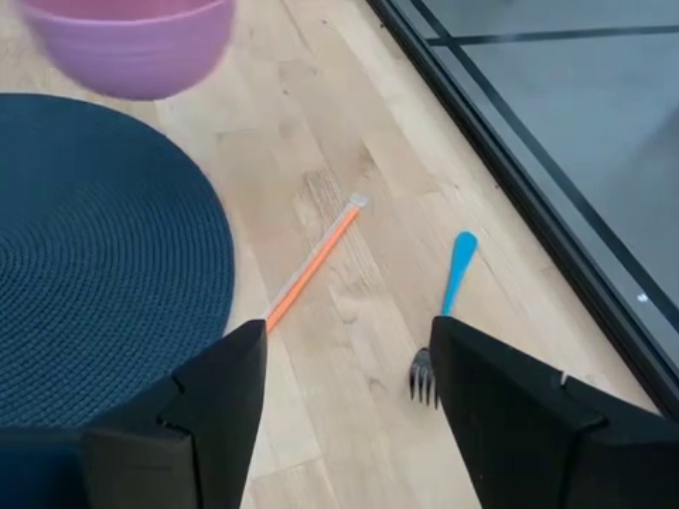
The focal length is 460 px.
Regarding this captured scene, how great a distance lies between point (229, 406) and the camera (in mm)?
70

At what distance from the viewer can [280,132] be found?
1.467 feet

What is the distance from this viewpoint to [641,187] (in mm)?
1955

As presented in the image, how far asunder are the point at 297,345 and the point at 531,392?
0.876 ft

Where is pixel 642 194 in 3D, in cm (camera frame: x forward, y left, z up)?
(193.3, -122.0, 24.2)

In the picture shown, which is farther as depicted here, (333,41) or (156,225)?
(333,41)

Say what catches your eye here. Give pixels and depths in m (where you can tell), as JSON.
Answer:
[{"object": "blue-handled fork", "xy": [443, 306]}, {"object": "orange straw", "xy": [313, 265], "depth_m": 0.367}]

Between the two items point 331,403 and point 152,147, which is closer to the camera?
point 331,403

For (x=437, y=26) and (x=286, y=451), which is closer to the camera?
(x=286, y=451)

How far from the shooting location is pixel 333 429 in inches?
11.74

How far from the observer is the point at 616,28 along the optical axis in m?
2.749

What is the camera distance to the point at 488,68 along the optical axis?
2291 mm

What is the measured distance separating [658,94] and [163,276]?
2826 mm

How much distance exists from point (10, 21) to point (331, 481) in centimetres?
56.2

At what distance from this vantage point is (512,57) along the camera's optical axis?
2387 millimetres

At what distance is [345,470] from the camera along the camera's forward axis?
0.286 metres

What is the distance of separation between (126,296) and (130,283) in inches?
0.41

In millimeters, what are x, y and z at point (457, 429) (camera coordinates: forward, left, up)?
(93, -23, -35)
